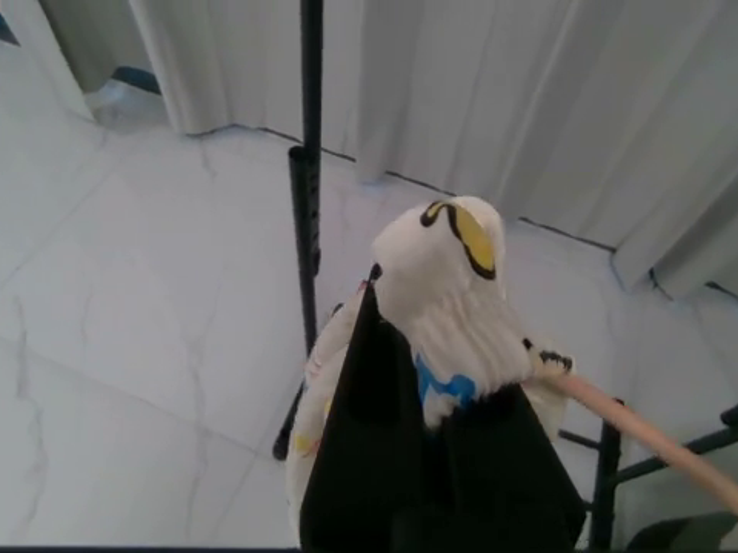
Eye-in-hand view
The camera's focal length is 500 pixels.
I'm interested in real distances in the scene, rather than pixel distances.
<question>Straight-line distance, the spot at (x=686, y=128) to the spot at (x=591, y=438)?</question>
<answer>2.4 feet</answer>
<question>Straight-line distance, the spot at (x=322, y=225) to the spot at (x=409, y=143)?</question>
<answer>1.1 feet</answer>
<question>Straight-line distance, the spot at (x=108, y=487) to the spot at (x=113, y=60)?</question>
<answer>4.1 feet</answer>
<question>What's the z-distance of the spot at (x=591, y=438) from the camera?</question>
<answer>3.9 feet</answer>
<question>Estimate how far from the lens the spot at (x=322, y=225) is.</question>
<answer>4.8 feet</answer>
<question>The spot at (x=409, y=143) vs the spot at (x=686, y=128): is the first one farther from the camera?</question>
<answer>yes</answer>
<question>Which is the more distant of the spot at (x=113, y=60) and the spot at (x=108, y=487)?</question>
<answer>the spot at (x=113, y=60)</answer>
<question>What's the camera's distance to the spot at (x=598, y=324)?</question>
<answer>4.5 feet</answer>
